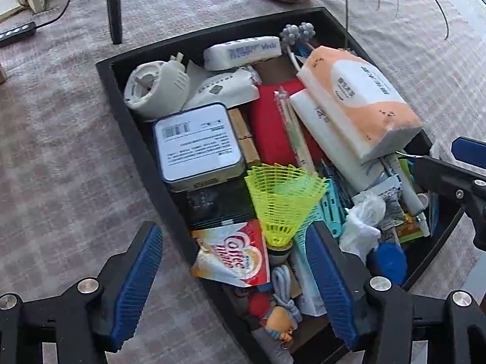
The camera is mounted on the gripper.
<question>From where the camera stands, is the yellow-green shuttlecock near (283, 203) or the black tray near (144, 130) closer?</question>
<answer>the yellow-green shuttlecock</answer>
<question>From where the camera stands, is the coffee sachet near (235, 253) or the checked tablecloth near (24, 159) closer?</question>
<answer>the coffee sachet</answer>
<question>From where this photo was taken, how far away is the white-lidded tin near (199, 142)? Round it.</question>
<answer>25 cm</answer>
